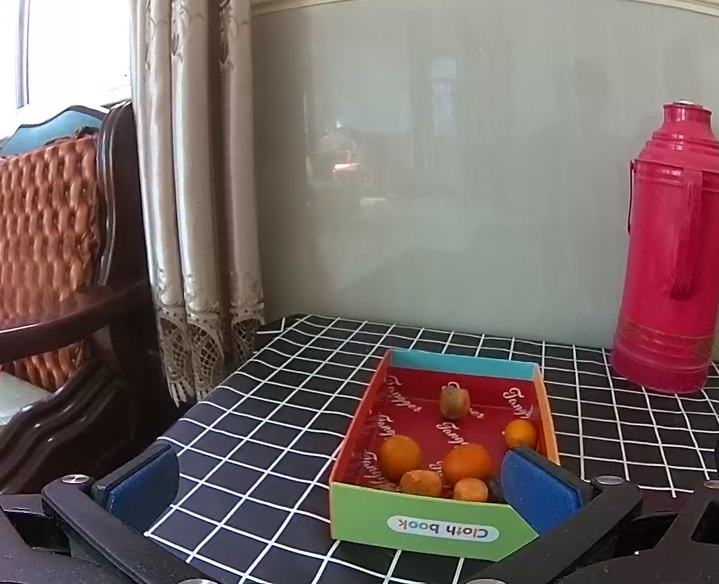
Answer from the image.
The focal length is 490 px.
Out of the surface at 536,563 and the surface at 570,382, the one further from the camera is the surface at 570,382.
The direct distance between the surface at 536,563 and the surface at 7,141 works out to 1.28 m.
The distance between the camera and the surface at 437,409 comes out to 0.51 m.
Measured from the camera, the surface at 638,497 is 0.08 m away.
